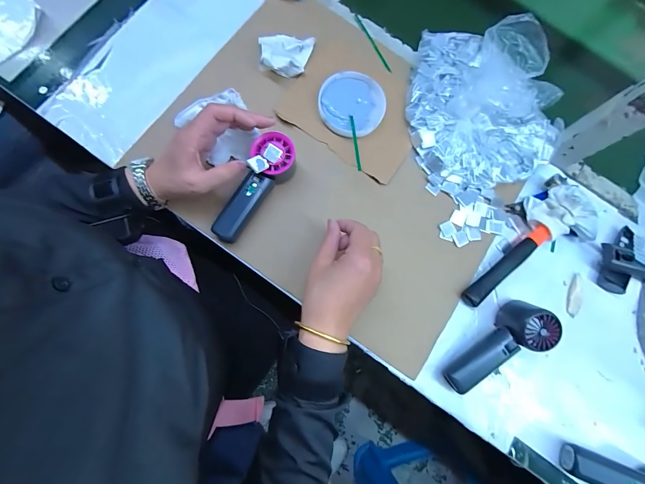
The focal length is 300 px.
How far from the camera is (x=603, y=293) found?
0.446m

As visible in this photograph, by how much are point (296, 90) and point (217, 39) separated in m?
0.157

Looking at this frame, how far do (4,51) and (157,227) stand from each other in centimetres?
32.1

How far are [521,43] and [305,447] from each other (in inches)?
19.94

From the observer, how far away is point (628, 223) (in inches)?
18.59

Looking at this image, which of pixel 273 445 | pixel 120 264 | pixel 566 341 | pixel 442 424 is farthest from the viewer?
pixel 442 424

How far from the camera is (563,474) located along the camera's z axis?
0.390 metres

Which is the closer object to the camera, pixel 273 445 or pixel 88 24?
pixel 273 445

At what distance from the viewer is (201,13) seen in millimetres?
486

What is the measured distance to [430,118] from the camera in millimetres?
445

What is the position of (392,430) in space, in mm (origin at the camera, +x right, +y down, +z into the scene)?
(240, 649, 1038)

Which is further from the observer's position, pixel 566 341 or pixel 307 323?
pixel 566 341

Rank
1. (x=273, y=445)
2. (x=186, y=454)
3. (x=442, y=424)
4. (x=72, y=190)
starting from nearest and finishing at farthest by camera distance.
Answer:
1. (x=186, y=454)
2. (x=273, y=445)
3. (x=72, y=190)
4. (x=442, y=424)

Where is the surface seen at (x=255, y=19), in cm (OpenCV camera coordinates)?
(-10.9, -36.2, 49.1)

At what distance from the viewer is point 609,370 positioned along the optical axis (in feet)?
1.415

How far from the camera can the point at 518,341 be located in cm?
38.9

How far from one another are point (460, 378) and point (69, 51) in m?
0.734

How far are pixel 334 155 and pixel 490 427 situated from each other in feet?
1.426

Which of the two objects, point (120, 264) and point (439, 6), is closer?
point (120, 264)

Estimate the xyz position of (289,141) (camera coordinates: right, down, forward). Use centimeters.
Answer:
(-4.3, -13.2, 39.6)

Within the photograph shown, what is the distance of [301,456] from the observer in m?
0.283

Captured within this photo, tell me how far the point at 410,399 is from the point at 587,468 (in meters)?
0.706

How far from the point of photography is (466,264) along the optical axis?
1.423 feet
